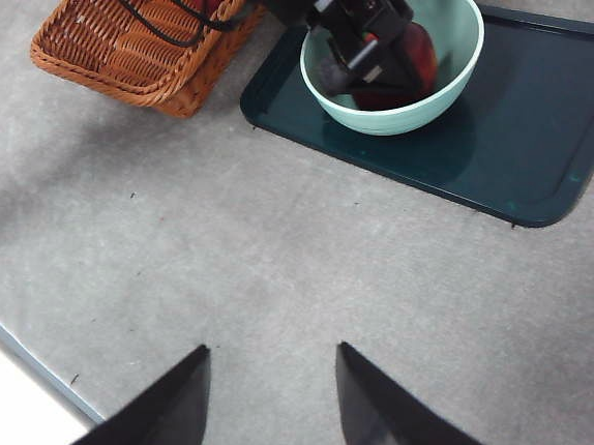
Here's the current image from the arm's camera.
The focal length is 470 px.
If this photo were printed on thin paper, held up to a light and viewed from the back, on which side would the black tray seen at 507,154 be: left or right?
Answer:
Left.
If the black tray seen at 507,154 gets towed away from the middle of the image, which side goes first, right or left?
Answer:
Right.
